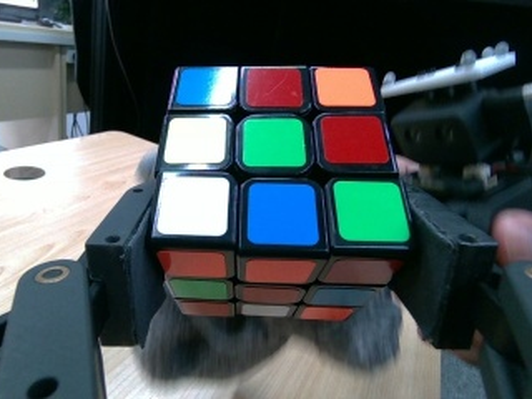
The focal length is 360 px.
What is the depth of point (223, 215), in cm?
8.7
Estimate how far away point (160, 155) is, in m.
0.098
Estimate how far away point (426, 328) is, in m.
0.080
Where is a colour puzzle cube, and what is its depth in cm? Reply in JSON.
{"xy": [281, 226], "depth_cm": 8.6}
